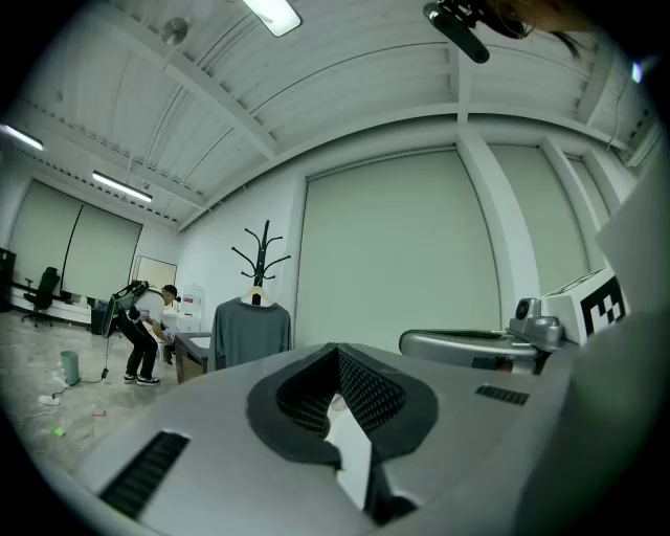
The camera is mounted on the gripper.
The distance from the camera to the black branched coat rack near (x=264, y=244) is 106 centimetres.
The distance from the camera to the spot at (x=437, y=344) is 9 centimetres.
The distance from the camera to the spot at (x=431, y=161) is 118 centimetres.
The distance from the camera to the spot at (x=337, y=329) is 121 centimetres.
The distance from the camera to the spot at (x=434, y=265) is 102 centimetres.
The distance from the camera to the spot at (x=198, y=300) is 179 centimetres.
